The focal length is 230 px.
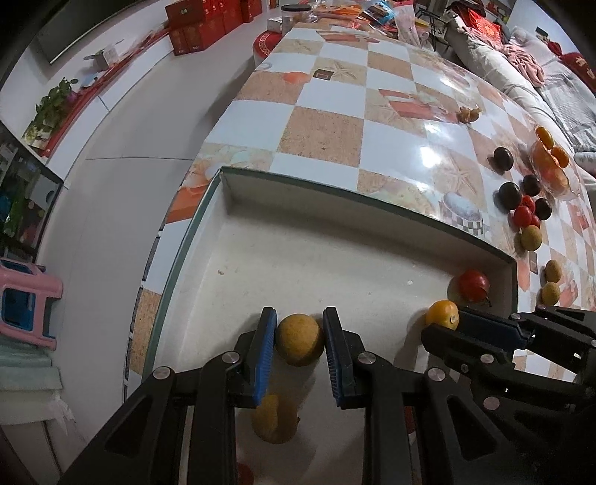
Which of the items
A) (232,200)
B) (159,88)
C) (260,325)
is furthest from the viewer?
(159,88)

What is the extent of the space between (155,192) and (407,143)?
960mm

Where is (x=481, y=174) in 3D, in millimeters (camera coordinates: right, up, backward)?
(187, 83, -173)

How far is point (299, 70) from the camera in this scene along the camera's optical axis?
207 mm

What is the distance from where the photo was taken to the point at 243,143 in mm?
170

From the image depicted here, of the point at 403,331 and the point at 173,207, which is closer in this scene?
the point at 403,331

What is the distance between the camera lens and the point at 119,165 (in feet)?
2.78

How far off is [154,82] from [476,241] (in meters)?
1.93

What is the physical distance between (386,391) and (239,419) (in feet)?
0.32

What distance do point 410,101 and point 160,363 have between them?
0.33m

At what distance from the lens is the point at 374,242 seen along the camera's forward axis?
0.14 metres

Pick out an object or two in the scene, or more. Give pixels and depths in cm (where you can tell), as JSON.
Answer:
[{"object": "tan round fruit", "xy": [299, 338], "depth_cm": 10.4}, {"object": "white box tray", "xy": [298, 239], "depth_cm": 14.5}, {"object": "pink stool", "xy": [22, 310]}]

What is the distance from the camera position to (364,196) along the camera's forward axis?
12.1 centimetres

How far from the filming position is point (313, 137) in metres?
0.17

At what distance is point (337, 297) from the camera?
0.14m

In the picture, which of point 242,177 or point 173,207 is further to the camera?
point 173,207

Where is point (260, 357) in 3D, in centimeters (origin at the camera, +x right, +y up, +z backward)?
(-1.5, -3.9, -8.0)

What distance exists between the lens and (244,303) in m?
0.13
